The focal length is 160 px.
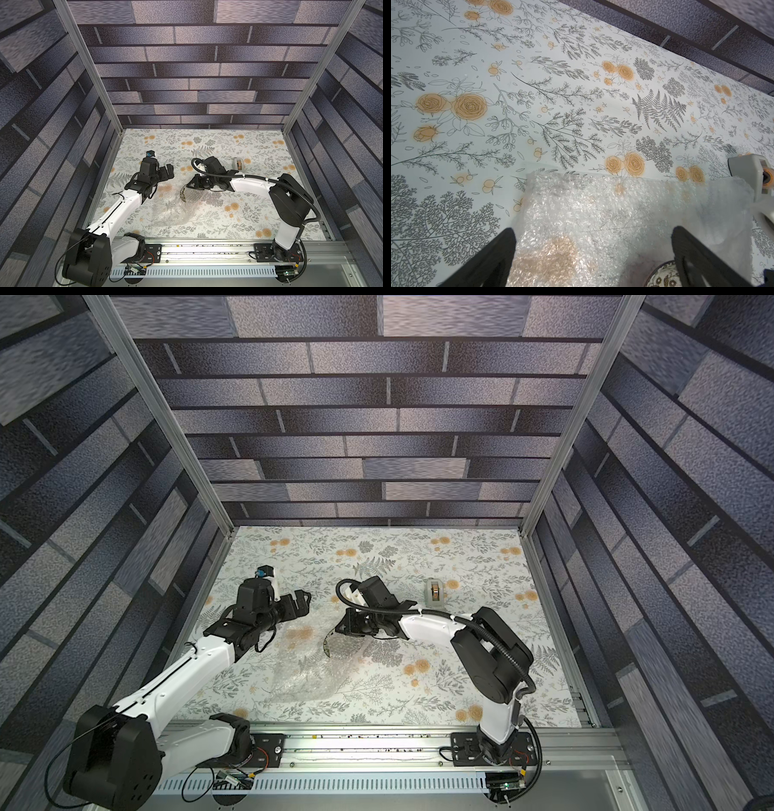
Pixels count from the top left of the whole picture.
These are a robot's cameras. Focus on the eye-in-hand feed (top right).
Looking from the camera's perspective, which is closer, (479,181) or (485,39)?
(479,181)

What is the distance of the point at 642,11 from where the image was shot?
1.252 ft

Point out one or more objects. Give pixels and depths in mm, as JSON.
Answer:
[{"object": "grey tape dispenser", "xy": [752, 171], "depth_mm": 309}]

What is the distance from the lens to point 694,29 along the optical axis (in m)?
0.41

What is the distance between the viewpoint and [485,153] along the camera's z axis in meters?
0.21

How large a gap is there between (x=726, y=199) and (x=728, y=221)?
0.04m

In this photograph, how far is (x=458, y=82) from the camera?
0.759 ft

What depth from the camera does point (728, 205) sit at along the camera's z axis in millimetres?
309

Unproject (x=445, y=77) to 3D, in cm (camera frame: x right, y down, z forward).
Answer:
(-18.4, -8.3, 22.8)

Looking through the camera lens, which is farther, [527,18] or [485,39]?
[527,18]

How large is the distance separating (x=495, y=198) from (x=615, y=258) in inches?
6.68

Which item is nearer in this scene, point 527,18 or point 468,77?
point 468,77

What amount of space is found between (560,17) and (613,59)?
0.450ft

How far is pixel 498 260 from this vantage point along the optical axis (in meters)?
0.08

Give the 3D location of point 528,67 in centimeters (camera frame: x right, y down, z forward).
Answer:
(-8.8, -12.0, 27.5)

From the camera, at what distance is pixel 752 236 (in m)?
0.30

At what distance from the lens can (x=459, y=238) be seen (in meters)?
0.18

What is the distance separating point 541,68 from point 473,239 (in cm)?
24.6
